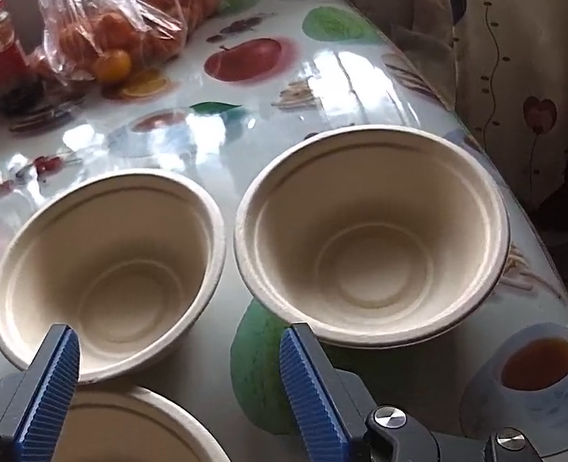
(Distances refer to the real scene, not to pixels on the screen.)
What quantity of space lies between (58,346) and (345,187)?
0.606 ft

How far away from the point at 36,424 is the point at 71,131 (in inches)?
14.34

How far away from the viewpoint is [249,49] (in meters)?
0.43

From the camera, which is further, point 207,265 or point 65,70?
point 65,70

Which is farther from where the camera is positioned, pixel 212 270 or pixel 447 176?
pixel 447 176

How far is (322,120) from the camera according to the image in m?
0.33

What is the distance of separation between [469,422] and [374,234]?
0.384 feet

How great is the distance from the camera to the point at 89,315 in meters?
0.23

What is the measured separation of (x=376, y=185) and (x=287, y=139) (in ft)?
0.33

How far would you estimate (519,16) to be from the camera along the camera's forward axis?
0.37 m

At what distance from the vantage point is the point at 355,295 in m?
0.23

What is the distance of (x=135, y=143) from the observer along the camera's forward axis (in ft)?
1.13

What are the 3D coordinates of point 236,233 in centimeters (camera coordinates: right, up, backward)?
(-2.2, -0.1, -20.4)

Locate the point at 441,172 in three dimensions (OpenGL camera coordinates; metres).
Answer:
(0.086, 0.030, -0.221)

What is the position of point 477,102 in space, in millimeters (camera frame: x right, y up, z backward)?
(228, 140, -446)

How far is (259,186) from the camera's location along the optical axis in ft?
0.73

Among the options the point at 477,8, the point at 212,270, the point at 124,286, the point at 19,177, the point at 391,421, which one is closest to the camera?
the point at 391,421

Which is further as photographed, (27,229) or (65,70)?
(65,70)

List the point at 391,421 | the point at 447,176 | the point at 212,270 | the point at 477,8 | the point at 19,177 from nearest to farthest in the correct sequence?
the point at 391,421
the point at 212,270
the point at 447,176
the point at 19,177
the point at 477,8

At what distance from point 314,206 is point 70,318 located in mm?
156

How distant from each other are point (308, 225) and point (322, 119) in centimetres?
12.1

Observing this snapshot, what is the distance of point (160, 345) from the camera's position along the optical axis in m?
0.17

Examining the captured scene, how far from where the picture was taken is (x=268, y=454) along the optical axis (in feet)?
0.59
